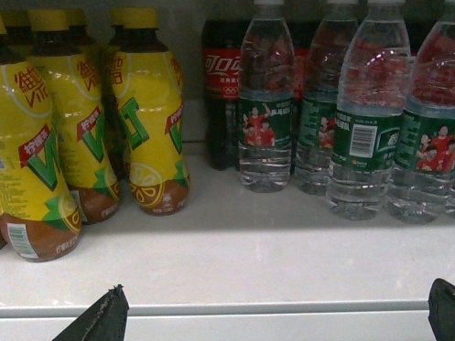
Operator: fingers to the yellow bottles at pixel (11, 138) how far
I need it in mm.
Robot: ~266 mm
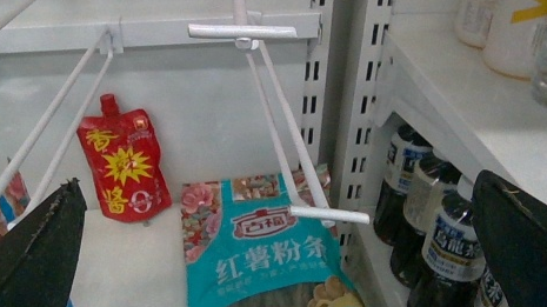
Operator: fingers to the teal packet at pixel (269, 273) how far
I need it in mm.
Robot: ~421 mm
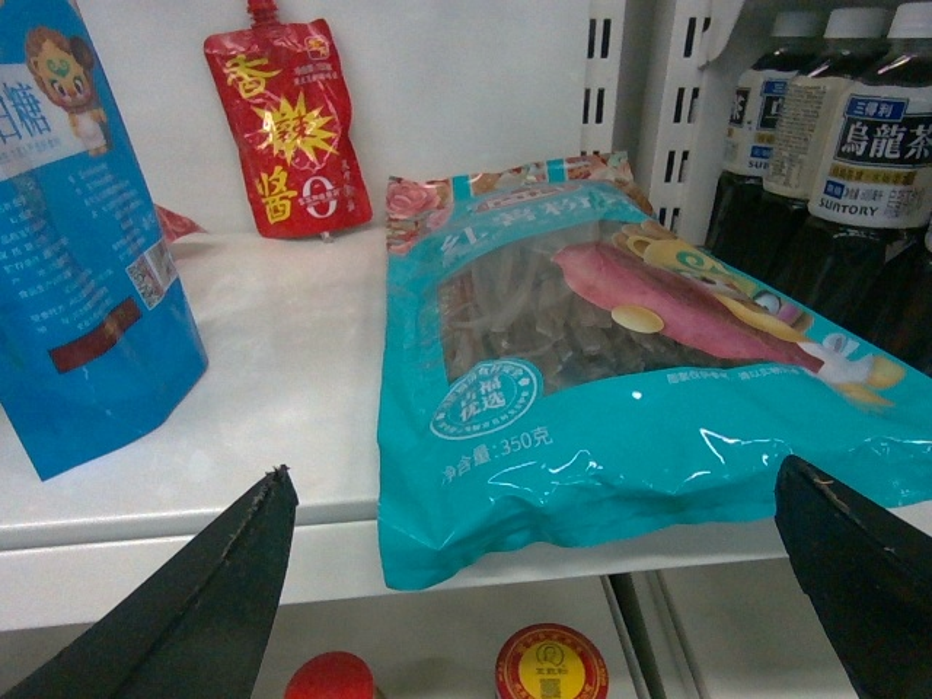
Operator: fingers to the blue pouch at pixel (79, 248) how far
I need it in mm.
Robot: ~207 mm
